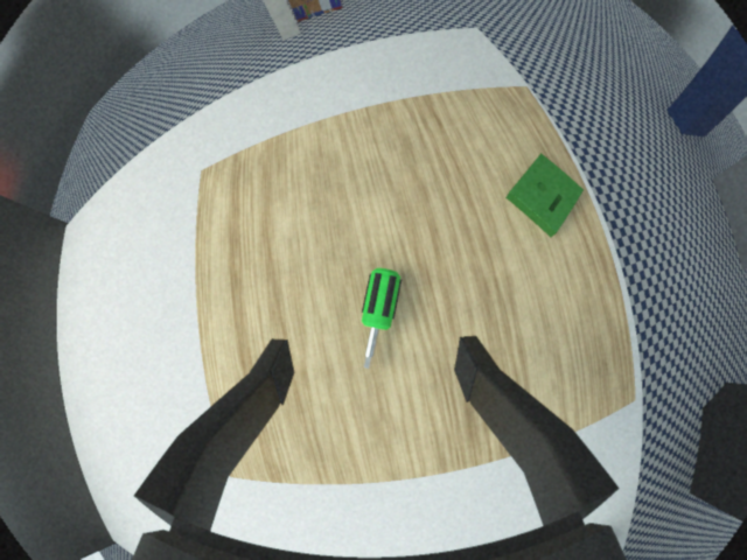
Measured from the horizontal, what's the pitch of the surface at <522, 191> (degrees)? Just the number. 1
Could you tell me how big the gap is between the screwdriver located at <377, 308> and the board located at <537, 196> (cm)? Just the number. 12.8
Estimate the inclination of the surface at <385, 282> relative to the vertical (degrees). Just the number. 82
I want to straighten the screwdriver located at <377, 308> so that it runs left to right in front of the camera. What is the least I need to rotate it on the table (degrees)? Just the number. 78
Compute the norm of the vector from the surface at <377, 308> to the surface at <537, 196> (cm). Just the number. 17.8
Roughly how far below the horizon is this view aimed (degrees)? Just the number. 76
